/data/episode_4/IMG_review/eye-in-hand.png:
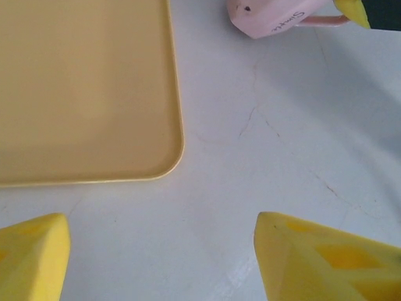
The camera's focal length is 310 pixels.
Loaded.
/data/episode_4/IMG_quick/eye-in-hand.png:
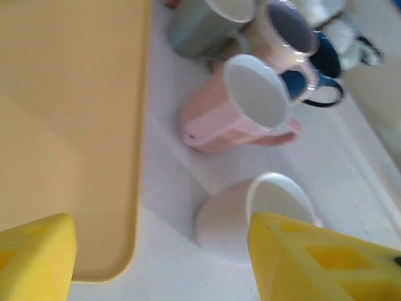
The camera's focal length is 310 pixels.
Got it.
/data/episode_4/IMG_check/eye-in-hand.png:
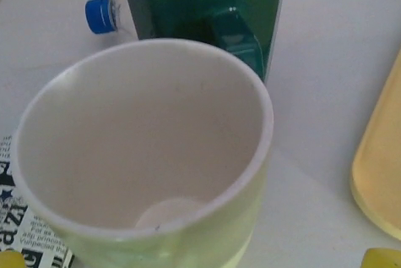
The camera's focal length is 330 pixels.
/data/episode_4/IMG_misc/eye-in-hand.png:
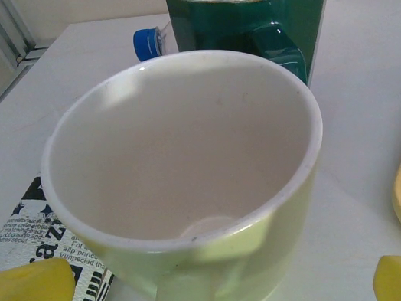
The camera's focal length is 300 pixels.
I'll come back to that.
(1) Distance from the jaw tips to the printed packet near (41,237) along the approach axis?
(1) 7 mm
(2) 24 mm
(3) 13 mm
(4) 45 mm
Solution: 4
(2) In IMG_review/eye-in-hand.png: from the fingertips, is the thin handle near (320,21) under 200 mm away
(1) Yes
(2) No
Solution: 2
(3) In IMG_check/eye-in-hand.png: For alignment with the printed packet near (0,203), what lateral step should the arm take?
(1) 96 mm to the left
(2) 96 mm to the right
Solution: 1
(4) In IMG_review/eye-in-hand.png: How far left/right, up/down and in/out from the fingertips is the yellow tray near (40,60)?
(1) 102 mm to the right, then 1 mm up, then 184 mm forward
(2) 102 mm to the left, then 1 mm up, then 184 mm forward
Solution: 2
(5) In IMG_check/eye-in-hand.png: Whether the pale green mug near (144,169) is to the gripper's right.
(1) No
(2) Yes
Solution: 1
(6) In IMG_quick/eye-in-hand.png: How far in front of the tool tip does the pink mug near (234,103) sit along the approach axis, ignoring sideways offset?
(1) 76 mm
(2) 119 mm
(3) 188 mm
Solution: 3
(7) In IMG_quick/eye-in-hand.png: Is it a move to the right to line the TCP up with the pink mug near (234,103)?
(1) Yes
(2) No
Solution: 1
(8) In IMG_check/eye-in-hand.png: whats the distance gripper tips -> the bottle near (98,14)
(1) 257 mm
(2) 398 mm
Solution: 1
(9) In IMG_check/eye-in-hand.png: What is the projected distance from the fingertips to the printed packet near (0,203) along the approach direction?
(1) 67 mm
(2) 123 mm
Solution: 1
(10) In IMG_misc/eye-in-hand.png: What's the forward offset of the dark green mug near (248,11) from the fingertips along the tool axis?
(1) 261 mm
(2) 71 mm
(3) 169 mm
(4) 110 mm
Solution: 2
